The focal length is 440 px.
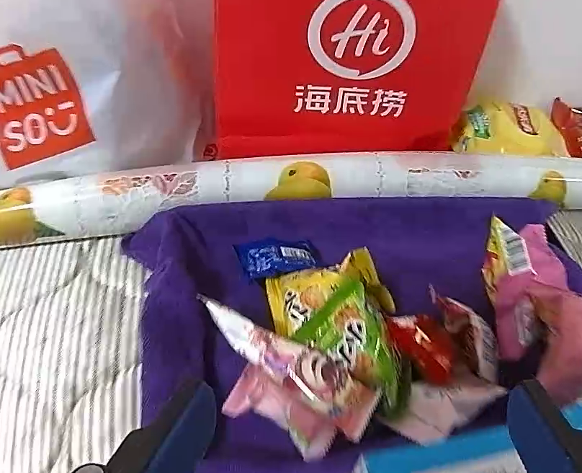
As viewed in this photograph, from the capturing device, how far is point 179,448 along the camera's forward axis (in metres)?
0.090

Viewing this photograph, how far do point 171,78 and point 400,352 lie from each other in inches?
10.91

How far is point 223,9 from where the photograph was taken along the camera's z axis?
0.961ft

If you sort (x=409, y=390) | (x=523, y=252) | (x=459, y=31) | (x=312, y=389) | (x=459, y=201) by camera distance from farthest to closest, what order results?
(x=459, y=201), (x=459, y=31), (x=523, y=252), (x=409, y=390), (x=312, y=389)

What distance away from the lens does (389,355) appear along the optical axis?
0.808ft

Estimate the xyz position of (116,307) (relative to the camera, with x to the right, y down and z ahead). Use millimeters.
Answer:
(-135, 52, 320)

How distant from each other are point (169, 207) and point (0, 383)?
19.2 cm

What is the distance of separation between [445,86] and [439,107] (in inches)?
0.90

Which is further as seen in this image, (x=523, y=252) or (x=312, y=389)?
(x=523, y=252)

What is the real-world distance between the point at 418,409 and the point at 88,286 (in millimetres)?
264

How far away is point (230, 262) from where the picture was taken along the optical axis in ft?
1.133

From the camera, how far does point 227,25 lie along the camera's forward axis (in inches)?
11.95

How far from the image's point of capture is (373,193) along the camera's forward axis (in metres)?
0.361

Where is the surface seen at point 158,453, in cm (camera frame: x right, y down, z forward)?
(-2.9, 4.4, 8.2)

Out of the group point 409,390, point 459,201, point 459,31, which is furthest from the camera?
point 459,201

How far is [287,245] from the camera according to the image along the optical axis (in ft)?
1.127

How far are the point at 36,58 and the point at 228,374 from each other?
26.2 cm

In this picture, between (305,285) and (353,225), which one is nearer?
(305,285)

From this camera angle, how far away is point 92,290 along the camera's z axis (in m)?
0.329

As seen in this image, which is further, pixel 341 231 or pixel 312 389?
pixel 341 231

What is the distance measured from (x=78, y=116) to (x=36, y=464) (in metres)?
0.248

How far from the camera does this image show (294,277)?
12.00 inches

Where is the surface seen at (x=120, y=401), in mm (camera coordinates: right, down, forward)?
(-118, 107, 269)
